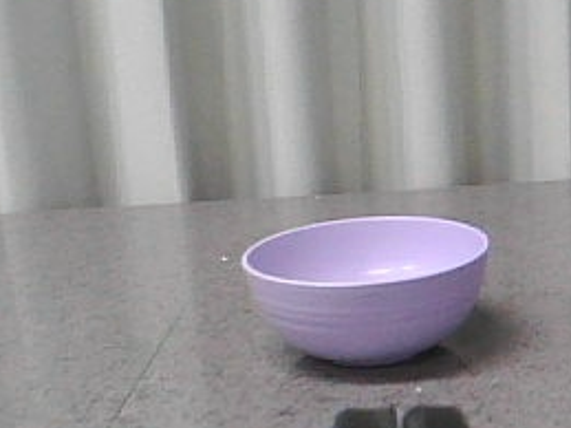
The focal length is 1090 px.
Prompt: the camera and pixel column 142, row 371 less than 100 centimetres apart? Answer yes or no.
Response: Yes.

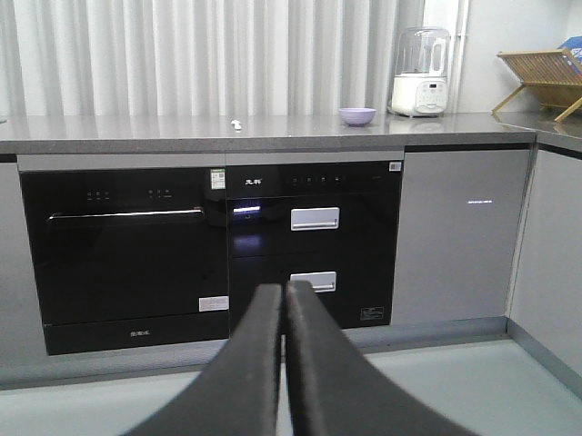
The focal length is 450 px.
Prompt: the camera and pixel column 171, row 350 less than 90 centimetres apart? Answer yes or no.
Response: No.

